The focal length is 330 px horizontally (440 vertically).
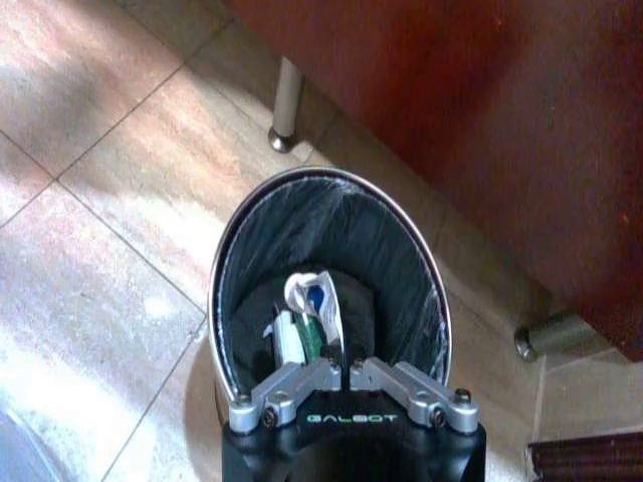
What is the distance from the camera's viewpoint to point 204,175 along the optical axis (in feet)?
1.907

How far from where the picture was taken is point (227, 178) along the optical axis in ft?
1.945

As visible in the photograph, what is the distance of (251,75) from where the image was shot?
68.6 centimetres

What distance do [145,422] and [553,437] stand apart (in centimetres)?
64.5

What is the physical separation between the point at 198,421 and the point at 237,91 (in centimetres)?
46.8

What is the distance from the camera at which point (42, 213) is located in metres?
0.483

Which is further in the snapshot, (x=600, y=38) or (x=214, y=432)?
(x=214, y=432)

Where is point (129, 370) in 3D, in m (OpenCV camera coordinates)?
(-0.270, 0.128, 0.449)

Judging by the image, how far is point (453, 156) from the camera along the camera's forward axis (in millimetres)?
429

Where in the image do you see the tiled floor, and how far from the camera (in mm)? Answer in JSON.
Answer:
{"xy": [90, 182], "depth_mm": 519}

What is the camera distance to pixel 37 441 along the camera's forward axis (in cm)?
39.6

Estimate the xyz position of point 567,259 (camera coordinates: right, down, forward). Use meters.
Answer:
(0.320, 0.013, 0.425)

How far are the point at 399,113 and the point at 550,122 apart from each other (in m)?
0.171

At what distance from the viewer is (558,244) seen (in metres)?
0.420

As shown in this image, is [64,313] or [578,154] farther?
[64,313]

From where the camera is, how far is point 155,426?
0.436 metres

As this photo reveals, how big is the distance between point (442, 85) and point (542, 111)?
10.7 centimetres

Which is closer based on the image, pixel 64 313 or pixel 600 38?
pixel 600 38
